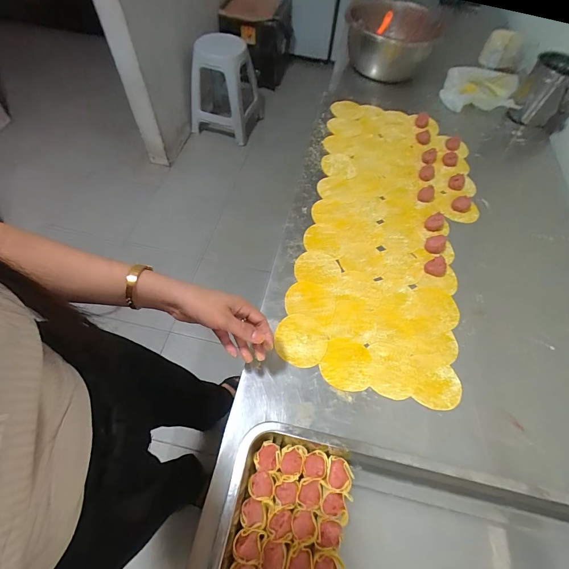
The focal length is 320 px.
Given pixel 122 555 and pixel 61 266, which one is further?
pixel 122 555

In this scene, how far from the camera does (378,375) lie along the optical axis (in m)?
0.48

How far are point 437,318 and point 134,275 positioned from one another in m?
0.46

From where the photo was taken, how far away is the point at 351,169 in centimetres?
70.6

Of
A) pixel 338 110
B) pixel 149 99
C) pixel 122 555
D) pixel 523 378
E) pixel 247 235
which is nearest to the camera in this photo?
pixel 122 555

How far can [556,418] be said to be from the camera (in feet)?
1.50

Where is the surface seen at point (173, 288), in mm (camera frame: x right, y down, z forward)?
(-130, 4, 371)

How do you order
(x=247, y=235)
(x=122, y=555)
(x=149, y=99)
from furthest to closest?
(x=149, y=99)
(x=247, y=235)
(x=122, y=555)

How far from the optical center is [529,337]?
0.52 metres

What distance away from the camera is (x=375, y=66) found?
33.51 inches

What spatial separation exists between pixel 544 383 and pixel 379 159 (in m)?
0.53

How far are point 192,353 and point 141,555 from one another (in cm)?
66.1

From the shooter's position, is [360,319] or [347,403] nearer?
[347,403]

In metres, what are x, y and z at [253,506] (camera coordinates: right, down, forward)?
(-0.036, 0.255, 0.364)

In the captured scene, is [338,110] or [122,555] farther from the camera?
[338,110]

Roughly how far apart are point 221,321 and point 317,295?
0.21 meters

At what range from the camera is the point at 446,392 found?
47.0 centimetres

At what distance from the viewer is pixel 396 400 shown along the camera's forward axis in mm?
465

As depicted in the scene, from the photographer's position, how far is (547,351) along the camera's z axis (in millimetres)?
505

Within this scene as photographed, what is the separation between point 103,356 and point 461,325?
1.893 ft

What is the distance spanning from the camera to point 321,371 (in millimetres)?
479

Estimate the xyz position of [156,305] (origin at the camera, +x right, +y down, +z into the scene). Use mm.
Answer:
(-153, 25, 380)

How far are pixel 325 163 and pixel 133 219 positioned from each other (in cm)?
172.4
